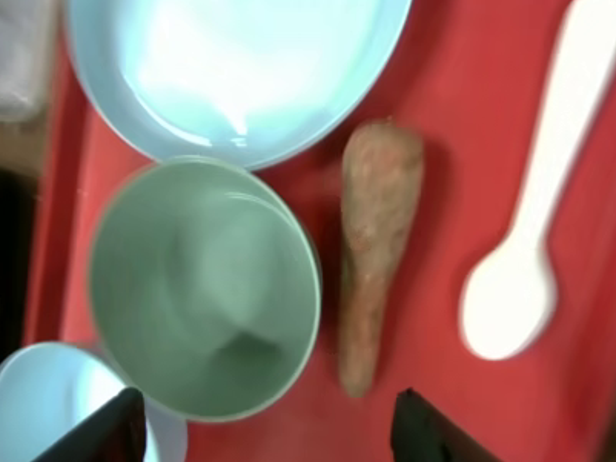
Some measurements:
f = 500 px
<question>Checking: how far is the spot at pixel (480, 250) from my camera right now, in centimeters? Number only.</question>
<answer>22.8</answer>
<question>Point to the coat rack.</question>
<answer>not in frame</answer>
<question>What's farther from the viewpoint: the spot at pixel (60, 33) or the spot at pixel (516, 77)?</question>
<answer>spot at pixel (60, 33)</answer>
<question>Locate a carrot and estimate the distance from the camera (centimeters).</question>
<answer>(374, 247), 21.4 cm</answer>
